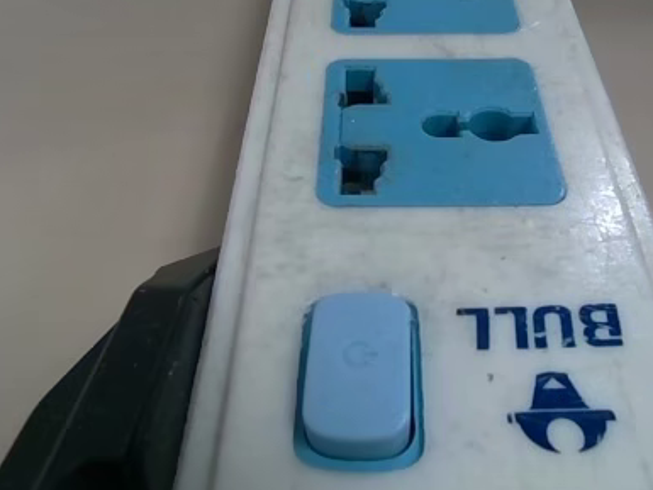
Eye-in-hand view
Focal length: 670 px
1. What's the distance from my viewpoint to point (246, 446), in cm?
It's about 6.6 cm away.
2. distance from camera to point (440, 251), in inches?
The camera is 3.1 in from point (440, 251).
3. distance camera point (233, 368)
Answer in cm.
The depth is 7.1 cm.
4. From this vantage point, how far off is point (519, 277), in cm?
Its depth is about 7.5 cm.
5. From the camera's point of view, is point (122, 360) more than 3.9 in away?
no
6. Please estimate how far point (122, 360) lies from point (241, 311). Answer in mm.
Close to 13 mm.
